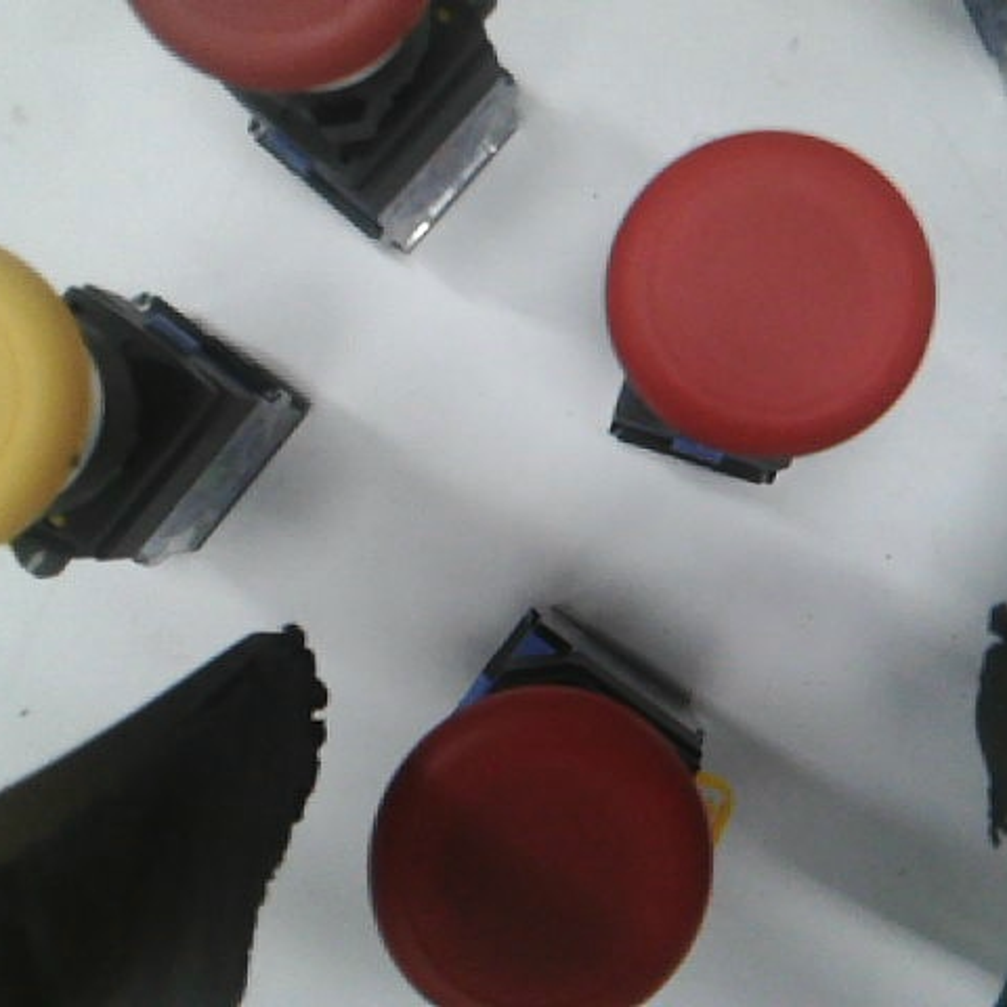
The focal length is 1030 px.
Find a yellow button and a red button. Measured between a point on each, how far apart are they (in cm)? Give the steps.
Yellow button: at (32, 366), depth ≈ 11.4 cm
Red button: at (768, 294), depth ≈ 11.7 cm
Offset in the image plane ≈ 8.2 cm
Depth offset = 11.7 - 11.4 = 0.3 cm
Straight-line distance = sqrt(offset in the image plane^2 + depth offset^2) = sqrt(8.2^2 + 0.3^2) = 8.2 cm
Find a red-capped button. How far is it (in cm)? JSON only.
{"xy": [256, 43], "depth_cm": 11.7}
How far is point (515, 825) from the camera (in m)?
0.114
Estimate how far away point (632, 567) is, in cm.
19.0
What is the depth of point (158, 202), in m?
0.191
